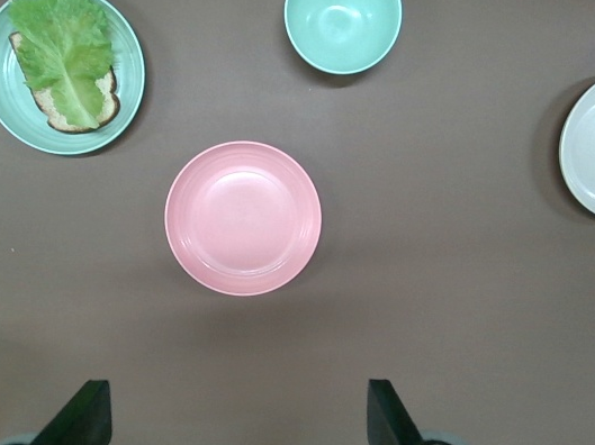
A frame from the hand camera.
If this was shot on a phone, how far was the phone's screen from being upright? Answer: 81 deg
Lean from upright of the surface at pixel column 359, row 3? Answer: 71 deg
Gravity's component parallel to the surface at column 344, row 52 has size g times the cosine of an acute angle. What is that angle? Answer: 75 deg
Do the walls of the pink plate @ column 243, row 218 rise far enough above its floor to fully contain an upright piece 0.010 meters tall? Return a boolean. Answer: True
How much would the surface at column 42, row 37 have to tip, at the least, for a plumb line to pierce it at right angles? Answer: 3 deg
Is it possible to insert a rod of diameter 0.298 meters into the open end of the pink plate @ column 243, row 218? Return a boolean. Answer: False
